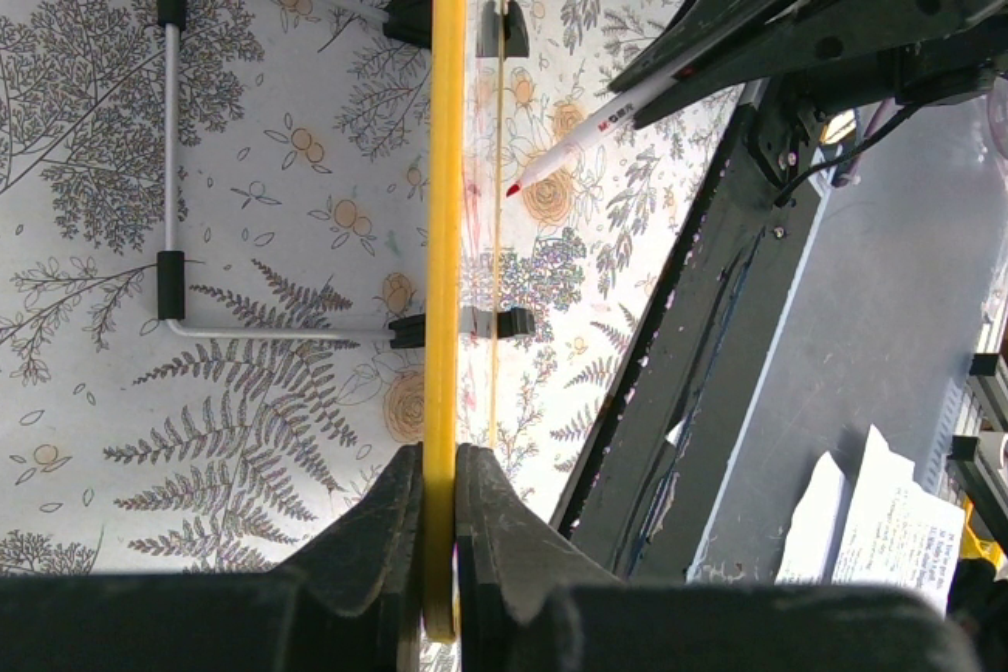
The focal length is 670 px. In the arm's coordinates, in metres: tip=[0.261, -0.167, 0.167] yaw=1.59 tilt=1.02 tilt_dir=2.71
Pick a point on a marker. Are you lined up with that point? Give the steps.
Marker: at (626, 104)
Spot straight below the gripper: (237, 424)
Gap right in the picture ≈ 0.113 m
Gap up in the picture ≈ 0.125 m
Picture right, in the arm's axes = (cos(yaw), sin(yaw)) = (cos(1.59), sin(1.59)) = (-0.019, 1.000)
Picture up, in the arm's axes = (-sin(yaw), cos(yaw)) = (-1.000, -0.019)
Move = gap right × picture right + gap up × picture up = 0.113 × (-0.019, 1.000) + 0.125 × (-1.000, -0.019) = (-0.127, 0.111) m
Goal = tip + move = (0.261, -0.167) + (-0.127, 0.111) = (0.134, -0.056) m
Distance to move = √((-0.127)² + 0.111²) = 0.169 m
Lined up (within 0.02 m)? 0.169 ≥ 0.02, so no
